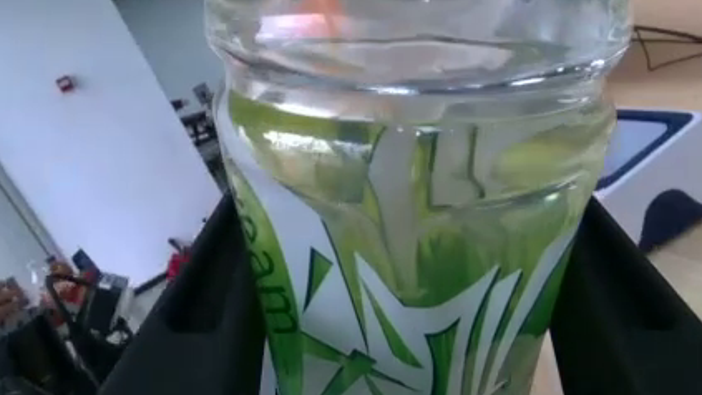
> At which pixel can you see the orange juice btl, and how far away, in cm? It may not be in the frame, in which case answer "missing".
missing
> Where in the image can you see the btl? It may not be in the frame, in which case answer "missing".
(414, 223)
